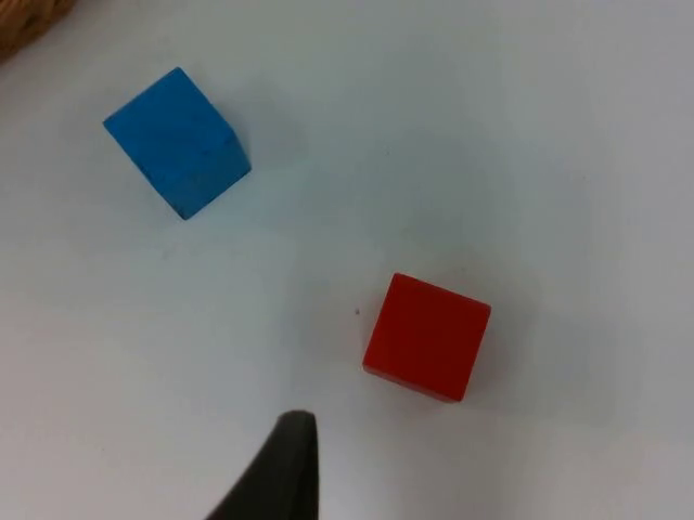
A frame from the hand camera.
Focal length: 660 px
Suppose each object is pasted where the other one was. Is the blue cube at [171, 132] now to the left or right of the red cube at [427, 335]?
=> right
If the red cube at [427, 335] started tipping sideways toward the blue cube at [171, 132], which side of the red cube at [427, 335], left or right as the camera sees it, would need a brace?
=> left
